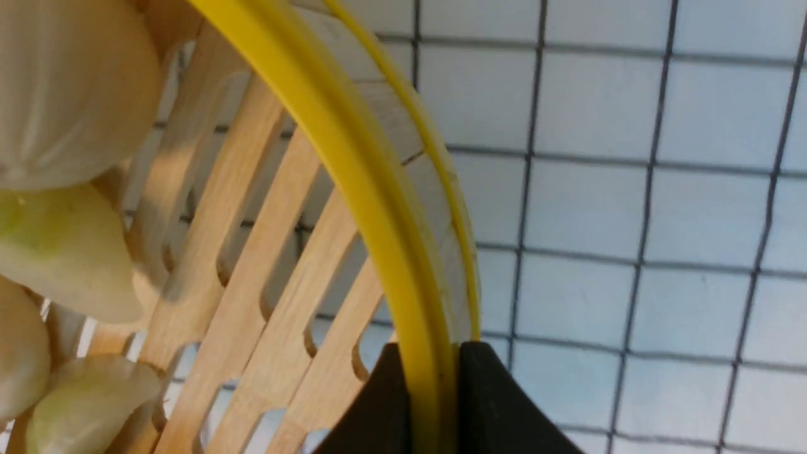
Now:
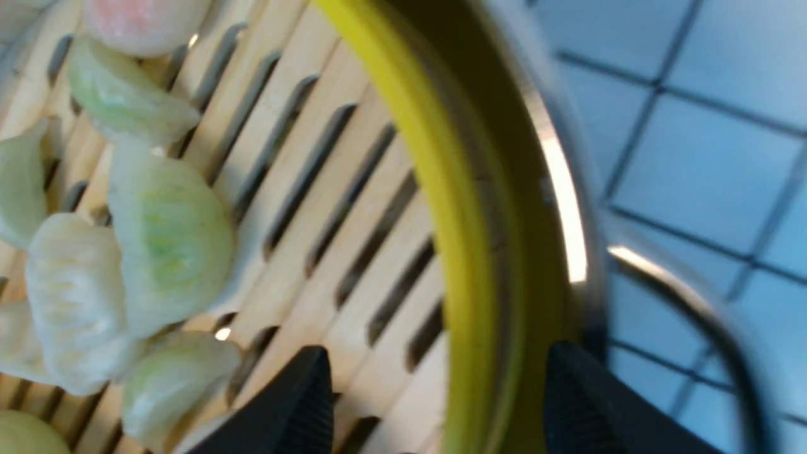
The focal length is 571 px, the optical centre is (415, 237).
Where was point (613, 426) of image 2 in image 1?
on the gripper
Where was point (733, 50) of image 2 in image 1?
out of view
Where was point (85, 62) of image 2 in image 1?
out of view
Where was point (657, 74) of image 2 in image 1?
out of view
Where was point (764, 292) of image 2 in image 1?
out of view
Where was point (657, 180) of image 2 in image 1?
out of view
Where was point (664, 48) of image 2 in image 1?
out of view
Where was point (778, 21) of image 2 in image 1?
out of view
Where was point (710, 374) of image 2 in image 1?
out of view
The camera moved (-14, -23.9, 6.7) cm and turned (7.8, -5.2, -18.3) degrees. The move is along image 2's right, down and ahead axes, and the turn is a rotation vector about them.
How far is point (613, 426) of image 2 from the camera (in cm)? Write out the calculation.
Same point in image 1: it moves with the camera, so can't triangulate
Estimated depth: about 8.3 cm
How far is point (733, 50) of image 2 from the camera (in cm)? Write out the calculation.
Same point in image 1: out of view, so can't triangulate
Estimated depth: about 16.6 cm
